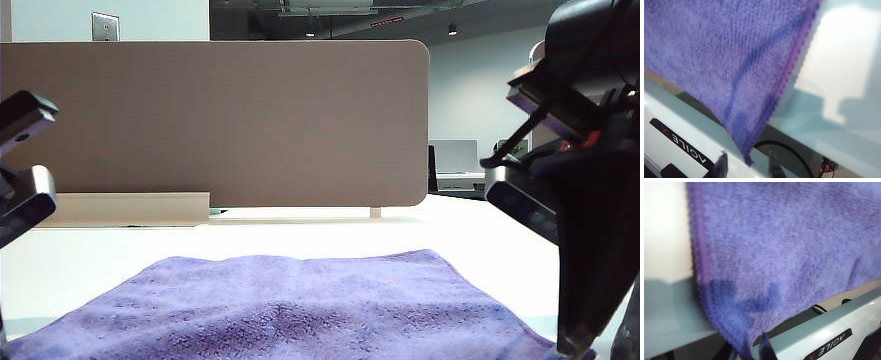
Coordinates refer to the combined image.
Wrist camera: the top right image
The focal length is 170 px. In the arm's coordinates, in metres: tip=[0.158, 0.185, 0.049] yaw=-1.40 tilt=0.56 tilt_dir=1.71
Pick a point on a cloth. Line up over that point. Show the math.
Cloth: at (718, 55)
Spot straight below the gripper: (751, 151)
Gap right in the picture ~ -0.030 m
Gap up in the picture ~ 0.049 m
Picture right, in the arm's axes = (cos(yaw), sin(yaw)) = (cos(-1.40), sin(-1.40)) = (0.170, -0.985)
Picture up, in the arm's axes = (-sin(yaw), cos(yaw)) = (0.985, 0.170)
Move = gap right * picture right + gap up * picture up = -0.030 * (0.170, -0.985) + 0.049 * (0.985, 0.170) = (0.043, 0.038) m
Target = tip + move = (0.158, 0.185) + (0.043, 0.038) = (0.201, 0.223) m
Length of the move = sqrt(0.043**2 + 0.038**2) = 0.057 m
Already lined up (within 0.02 m)? 0.057 >= 0.02, so no
